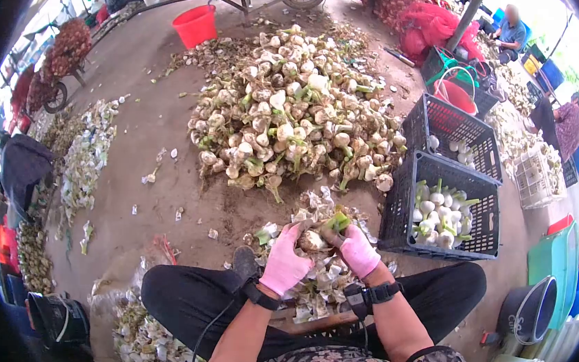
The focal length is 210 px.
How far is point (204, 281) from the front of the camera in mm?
348

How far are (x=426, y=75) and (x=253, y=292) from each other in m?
1.383

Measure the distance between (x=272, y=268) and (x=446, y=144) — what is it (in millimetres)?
969

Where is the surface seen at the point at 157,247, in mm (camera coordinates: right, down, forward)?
(-517, 257, 676)

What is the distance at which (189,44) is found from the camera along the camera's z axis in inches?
41.80

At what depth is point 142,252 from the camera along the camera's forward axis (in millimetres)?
655

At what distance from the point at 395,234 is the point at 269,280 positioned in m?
0.447

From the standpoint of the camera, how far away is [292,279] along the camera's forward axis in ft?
1.072

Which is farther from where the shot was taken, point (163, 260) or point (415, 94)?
point (415, 94)

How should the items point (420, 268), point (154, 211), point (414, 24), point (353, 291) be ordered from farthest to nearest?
point (414, 24), point (154, 211), point (420, 268), point (353, 291)

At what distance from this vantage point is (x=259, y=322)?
0.293m

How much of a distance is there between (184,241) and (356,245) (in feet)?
2.136

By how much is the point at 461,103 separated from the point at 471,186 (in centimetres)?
44.6

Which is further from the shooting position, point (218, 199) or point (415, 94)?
point (415, 94)

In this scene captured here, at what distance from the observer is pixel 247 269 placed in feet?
2.150

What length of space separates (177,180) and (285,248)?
662mm

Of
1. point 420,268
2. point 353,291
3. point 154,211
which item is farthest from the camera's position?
point 154,211

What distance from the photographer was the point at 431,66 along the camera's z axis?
2.990ft

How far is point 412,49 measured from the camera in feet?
3.340

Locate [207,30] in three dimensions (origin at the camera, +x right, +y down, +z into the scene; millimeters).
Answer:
(-556, -977, 1049)

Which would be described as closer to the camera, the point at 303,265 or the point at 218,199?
the point at 303,265

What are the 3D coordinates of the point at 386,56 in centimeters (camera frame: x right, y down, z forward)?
(61.5, -80.2, 108.2)

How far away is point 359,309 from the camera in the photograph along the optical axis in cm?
32.9
